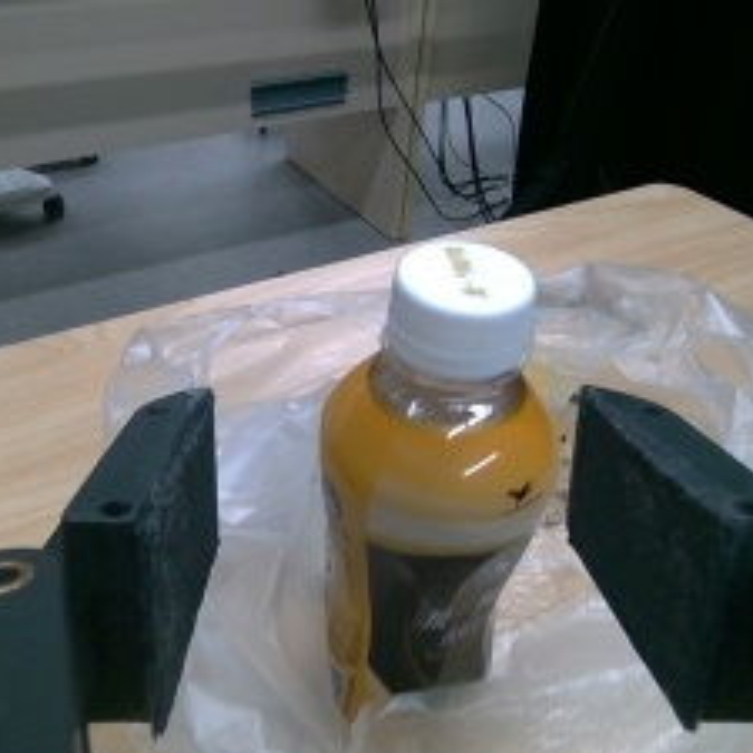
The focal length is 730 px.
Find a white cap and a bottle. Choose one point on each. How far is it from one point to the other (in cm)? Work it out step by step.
White cap: pixel (460, 306), depth ≈ 14.1 cm
Bottle: pixel (440, 486), depth ≈ 15.5 cm
Gap in the image plane ≈ 3.7 cm
Depth gap = 15.5 - 14.1 = 1.4 cm
Straight-line distance = √(gap in the image plane² + depth gap²) = √(3.7² + 1.4²) = 4.0 cm
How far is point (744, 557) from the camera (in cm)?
6.8
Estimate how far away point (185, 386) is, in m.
0.255
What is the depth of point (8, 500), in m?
0.316
